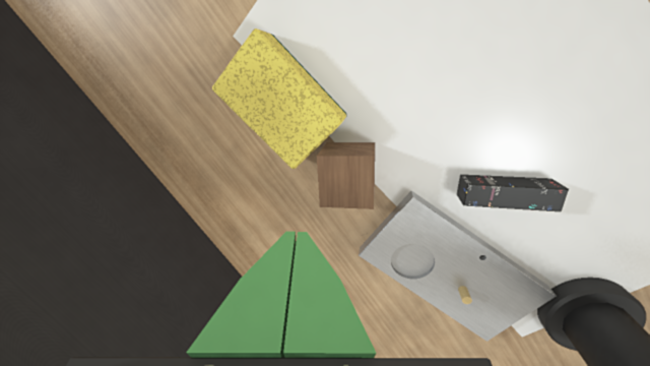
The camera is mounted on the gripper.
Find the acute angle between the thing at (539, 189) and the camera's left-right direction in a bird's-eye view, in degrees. 1°
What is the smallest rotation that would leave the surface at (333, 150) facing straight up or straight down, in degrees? 90°
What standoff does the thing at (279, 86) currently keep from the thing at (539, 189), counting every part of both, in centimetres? 13 cm
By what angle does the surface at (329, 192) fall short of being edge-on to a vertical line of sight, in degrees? 90°
